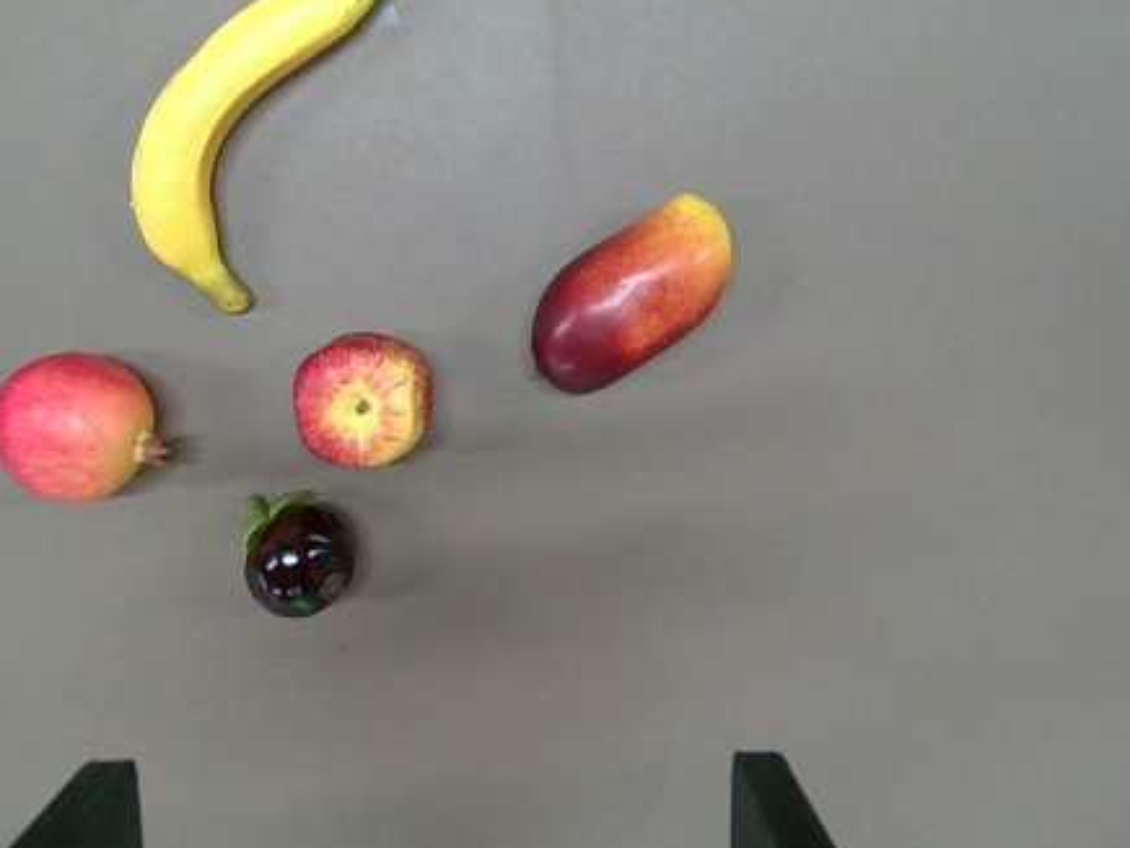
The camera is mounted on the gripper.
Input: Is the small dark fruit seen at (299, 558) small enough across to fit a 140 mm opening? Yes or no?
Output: Yes
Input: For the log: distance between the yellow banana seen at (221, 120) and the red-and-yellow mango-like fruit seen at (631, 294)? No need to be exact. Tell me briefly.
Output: approx 220 mm
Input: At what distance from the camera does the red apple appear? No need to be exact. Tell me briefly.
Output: Close to 495 mm.
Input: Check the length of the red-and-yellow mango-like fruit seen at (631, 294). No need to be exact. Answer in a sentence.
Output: I'd guess 116 mm.
